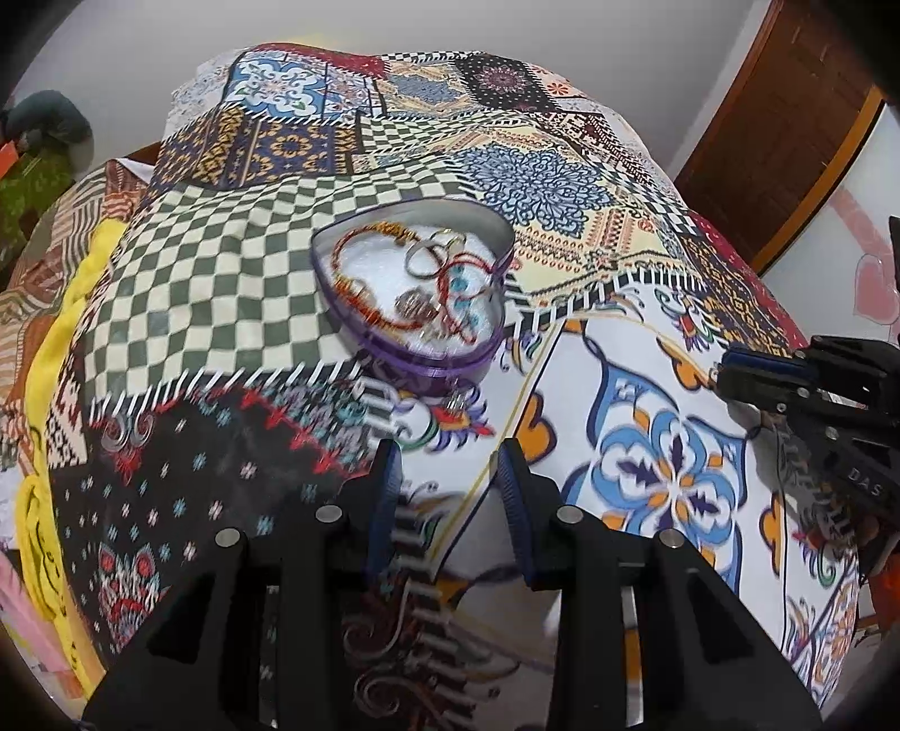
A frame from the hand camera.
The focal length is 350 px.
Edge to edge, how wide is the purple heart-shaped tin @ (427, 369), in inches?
Approximately 3.0 inches

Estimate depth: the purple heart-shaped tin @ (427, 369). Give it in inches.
Approximately 5.2 inches

